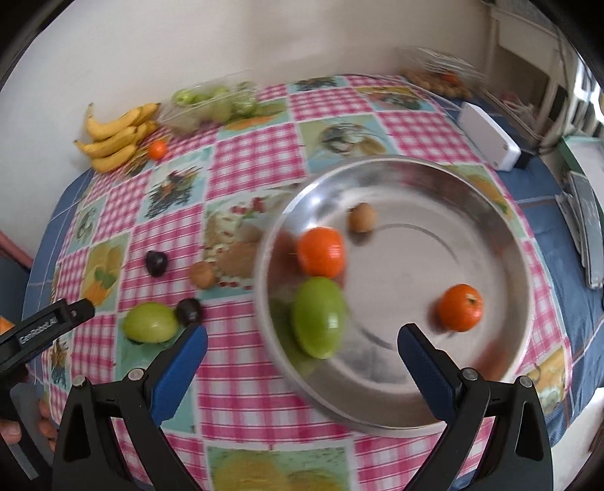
which farther the point at (416, 235) or the point at (366, 138) ... The point at (366, 138)
the point at (313, 324) camera depth ... 14.7 cm
range to the point at (118, 375) ... 17.2 cm
distance camera to the point at (234, 145) ... 29.5 cm
the point at (416, 235) distance from the point at (226, 264) ... 18.0 cm
the point at (226, 264) observed depth ... 21.2 cm
measured distance the point at (366, 138) to the point at (313, 324) ... 24.3 cm
